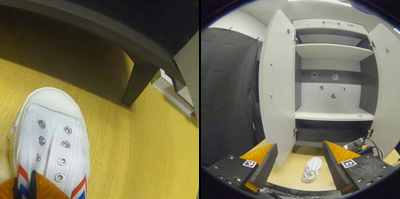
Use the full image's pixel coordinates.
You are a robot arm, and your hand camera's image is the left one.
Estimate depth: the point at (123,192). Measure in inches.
7.9 in
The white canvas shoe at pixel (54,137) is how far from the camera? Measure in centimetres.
15.0 cm
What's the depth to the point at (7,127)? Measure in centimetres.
16.0 cm
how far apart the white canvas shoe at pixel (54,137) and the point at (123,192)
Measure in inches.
5.7 in
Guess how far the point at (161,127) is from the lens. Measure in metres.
0.328 m
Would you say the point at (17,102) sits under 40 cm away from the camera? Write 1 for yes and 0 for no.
1
